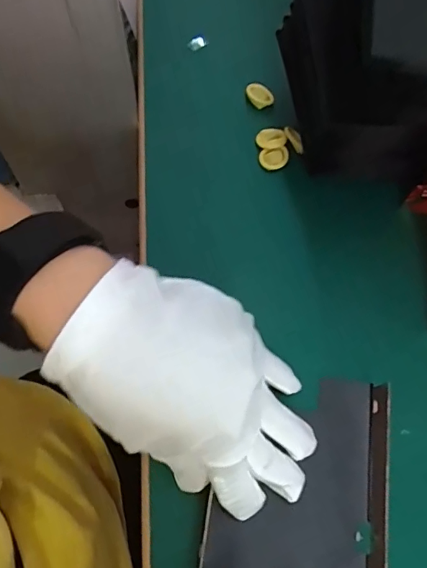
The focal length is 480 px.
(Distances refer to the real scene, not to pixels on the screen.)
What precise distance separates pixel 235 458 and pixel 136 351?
0.061 metres

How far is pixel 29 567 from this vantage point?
0.279 m

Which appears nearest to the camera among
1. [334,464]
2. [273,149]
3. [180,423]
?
[180,423]

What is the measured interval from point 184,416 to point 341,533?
122 millimetres

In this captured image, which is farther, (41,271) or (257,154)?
(257,154)

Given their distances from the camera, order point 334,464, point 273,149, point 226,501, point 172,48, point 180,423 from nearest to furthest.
point 180,423 → point 226,501 → point 334,464 → point 273,149 → point 172,48

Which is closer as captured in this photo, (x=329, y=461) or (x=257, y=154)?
(x=329, y=461)

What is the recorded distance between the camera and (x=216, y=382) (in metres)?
0.187

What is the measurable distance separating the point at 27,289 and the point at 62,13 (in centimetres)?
18.8

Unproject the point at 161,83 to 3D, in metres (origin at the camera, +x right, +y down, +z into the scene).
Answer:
(-0.041, -0.158, 0.377)

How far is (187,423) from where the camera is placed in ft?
0.597

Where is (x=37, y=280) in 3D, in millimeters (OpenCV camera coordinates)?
(-72, -1, 192)

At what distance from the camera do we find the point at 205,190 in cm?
32.6

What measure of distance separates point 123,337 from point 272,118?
0.712 ft

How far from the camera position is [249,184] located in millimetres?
324

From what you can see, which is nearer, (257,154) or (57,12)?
(57,12)

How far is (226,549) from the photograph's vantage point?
235mm

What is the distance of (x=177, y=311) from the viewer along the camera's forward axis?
7.91 inches

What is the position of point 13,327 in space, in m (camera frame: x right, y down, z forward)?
(-0.084, 0.018, 0.198)

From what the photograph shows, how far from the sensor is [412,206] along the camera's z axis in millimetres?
311

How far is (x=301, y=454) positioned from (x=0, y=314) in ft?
0.533

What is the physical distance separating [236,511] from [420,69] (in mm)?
217

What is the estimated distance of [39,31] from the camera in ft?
0.958
